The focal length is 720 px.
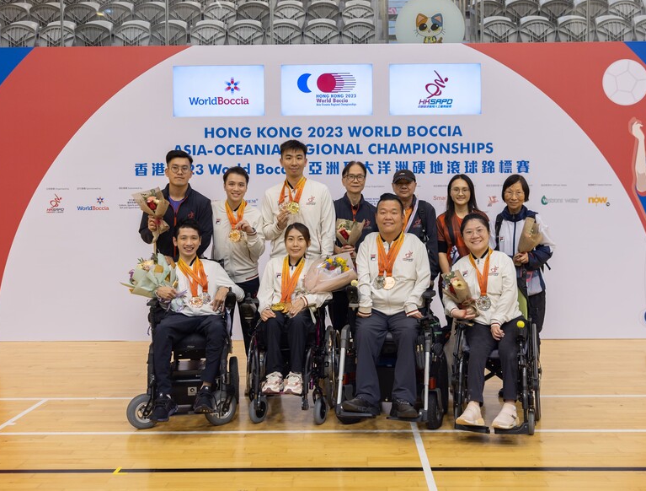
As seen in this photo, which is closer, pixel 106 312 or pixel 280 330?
pixel 280 330

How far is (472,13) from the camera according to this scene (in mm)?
7125

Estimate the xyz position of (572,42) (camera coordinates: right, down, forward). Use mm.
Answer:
(2383, -1936, 6885)

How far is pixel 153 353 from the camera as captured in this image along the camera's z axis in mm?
3999

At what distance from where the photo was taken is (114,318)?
697 cm

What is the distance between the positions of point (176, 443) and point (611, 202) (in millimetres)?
4863

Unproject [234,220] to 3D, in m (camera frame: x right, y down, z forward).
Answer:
(-0.57, -0.16, 4.65)

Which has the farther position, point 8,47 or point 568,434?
point 8,47

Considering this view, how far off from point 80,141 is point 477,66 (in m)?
3.87

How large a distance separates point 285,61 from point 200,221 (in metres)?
2.83

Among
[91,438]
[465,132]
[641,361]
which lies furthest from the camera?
[465,132]

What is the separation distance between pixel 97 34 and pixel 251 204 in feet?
7.59

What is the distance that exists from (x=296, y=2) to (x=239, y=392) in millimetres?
4435

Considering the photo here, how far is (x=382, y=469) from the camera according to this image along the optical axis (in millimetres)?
3372

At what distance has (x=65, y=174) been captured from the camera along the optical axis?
272 inches

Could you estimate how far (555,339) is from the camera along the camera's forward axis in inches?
273

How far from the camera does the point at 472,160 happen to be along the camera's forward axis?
22.5 ft

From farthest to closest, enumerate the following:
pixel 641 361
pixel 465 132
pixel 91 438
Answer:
pixel 465 132, pixel 641 361, pixel 91 438

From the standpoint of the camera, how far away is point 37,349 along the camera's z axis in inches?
258

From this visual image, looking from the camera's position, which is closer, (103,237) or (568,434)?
(568,434)

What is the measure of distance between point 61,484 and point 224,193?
3.99 metres

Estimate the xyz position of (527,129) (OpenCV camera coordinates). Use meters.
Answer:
(1.95, -1.10, 6.85)

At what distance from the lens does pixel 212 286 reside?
425cm
